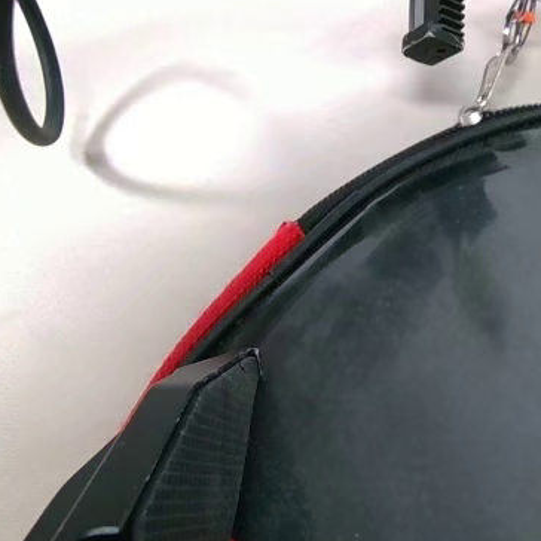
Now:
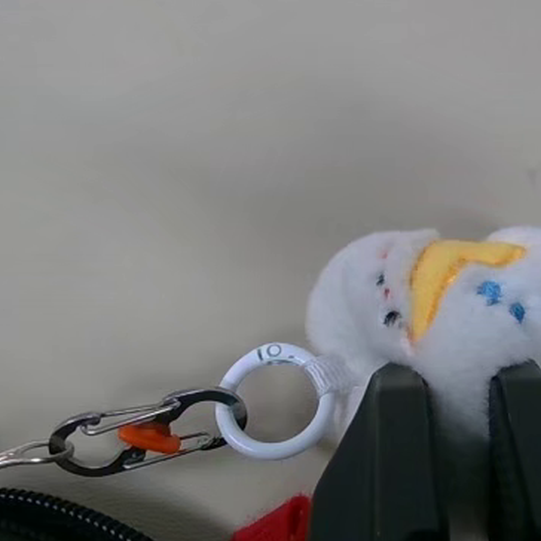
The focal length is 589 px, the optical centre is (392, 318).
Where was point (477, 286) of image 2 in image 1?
out of view
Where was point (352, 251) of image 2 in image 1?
out of view
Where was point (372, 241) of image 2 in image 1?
out of view
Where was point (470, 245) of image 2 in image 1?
out of view
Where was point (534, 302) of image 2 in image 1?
out of view
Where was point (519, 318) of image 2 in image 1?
out of view
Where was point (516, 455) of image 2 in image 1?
on the gripper
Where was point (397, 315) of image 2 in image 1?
out of view
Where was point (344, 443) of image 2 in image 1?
on the gripper
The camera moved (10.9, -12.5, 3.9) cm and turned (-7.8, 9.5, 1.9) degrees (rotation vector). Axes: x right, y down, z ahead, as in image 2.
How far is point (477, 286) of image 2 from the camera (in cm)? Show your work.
Match in image 1: out of view, so can't triangulate
Depth ≈ 8.4 cm
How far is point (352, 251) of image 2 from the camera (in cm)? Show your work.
Match in image 1: out of view, so can't triangulate
Depth ≈ 10.4 cm
